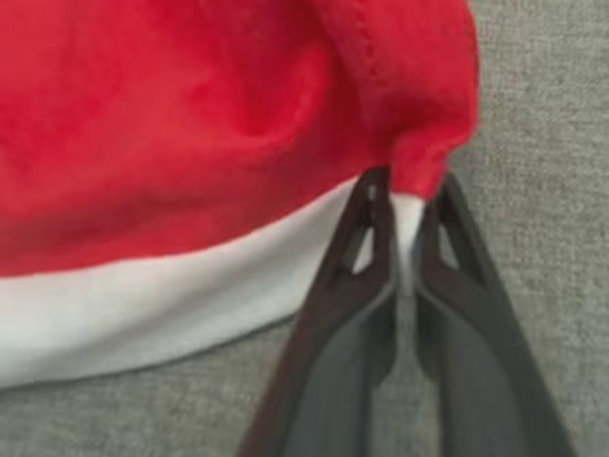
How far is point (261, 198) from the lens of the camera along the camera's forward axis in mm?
105

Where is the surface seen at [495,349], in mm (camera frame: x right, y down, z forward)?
(20, 12, 70)

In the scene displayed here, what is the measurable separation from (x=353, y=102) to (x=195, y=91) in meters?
0.029

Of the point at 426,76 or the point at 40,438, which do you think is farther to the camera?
the point at 40,438

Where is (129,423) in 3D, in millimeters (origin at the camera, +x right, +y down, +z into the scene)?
(-26, 29, 108)

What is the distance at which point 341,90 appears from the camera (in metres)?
0.098

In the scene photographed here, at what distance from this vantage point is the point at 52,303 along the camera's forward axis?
0.109 m

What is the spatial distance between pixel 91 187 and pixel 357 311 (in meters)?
0.051

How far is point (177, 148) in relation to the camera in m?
0.105

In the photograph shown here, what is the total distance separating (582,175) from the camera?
109 millimetres

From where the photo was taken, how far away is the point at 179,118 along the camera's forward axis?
0.365 ft

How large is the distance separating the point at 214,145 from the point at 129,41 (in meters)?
0.034

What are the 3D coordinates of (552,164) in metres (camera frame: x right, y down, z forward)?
(0.043, -0.011, 0.110)

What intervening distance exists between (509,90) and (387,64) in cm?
3.8

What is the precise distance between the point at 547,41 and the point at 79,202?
0.087 meters

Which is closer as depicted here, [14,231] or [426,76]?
[426,76]

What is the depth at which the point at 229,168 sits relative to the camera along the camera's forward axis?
103 mm

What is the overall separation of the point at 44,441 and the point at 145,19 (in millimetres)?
72

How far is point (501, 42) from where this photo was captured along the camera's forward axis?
12.1cm

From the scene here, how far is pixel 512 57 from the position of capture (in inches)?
4.70
